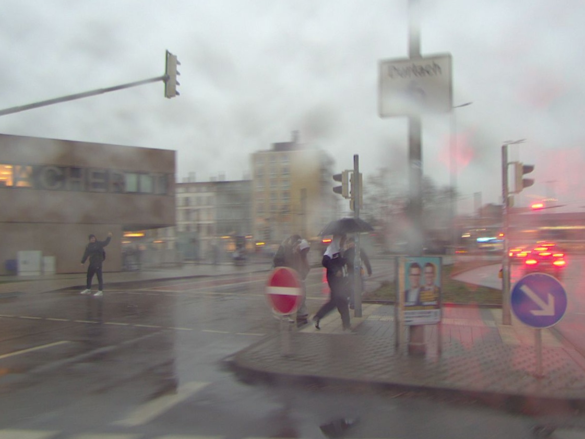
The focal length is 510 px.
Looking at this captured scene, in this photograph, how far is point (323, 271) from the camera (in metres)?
6.44

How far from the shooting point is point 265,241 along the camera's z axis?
22.0ft

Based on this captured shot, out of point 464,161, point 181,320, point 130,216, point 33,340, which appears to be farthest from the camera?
point 130,216

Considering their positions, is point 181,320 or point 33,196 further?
point 33,196

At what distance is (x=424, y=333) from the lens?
6.01 meters

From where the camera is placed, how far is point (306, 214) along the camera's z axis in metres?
6.66

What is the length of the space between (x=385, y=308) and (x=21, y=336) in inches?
1063

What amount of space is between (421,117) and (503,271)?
231 cm

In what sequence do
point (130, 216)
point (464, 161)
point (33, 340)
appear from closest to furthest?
point (464, 161) < point (33, 340) < point (130, 216)

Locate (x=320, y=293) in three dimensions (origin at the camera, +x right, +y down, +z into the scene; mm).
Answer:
(347, 899, 6527)

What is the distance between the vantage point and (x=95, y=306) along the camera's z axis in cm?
1538

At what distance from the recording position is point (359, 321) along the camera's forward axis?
6.44 m

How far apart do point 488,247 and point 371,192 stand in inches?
69.4

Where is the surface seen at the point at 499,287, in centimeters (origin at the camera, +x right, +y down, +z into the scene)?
(232, 74, 587)

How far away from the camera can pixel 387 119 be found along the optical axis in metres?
7.08

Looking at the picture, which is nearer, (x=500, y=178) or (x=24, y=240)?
(x=500, y=178)

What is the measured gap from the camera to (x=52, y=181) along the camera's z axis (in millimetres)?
29036

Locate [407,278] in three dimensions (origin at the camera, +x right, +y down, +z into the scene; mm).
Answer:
(1519, 755, 6891)

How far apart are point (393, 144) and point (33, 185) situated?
2670 cm

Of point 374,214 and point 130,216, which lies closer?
point 374,214

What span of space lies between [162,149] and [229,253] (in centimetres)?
2760

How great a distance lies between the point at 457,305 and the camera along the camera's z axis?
5.98 m

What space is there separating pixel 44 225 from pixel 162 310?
83.9ft
